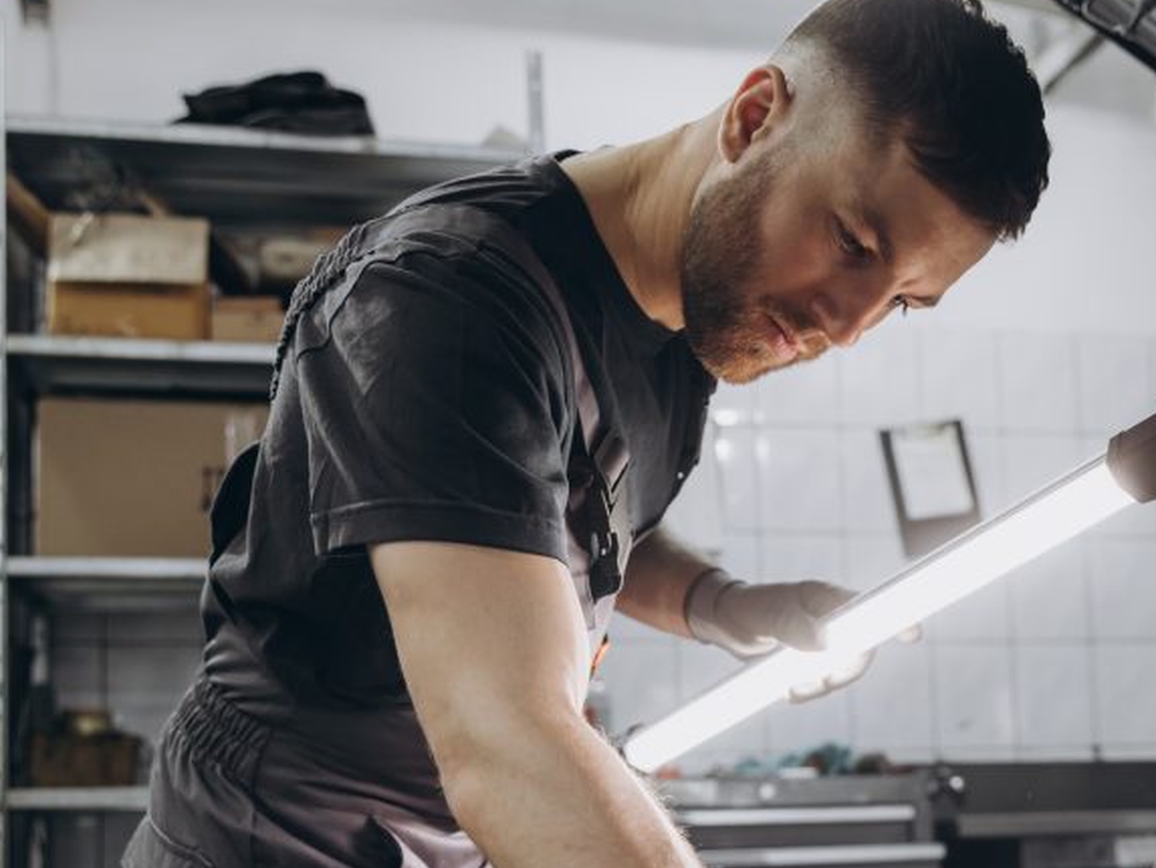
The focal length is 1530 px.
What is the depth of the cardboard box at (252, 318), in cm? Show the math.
Edge pixels: (210, 317), (283, 321)
Physical size ≈ 15.6 cm
Size in the image = √((283 − 210)² + (321 − 317)²) = 73 px
Depth = focal length × physical size ÷ size in the image = 1530 × 15.6 ÷ 73 = 327.0 cm
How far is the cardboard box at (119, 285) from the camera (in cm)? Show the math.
Edge pixels: (45, 276), (209, 277)
Physical size ≈ 34.1 cm
Size in the image = √((209 − 45)² + (277 − 276)²) = 164 px
Depth = focal length × physical size ÷ size in the image = 1530 × 34.1 ÷ 164 = 318.1 cm
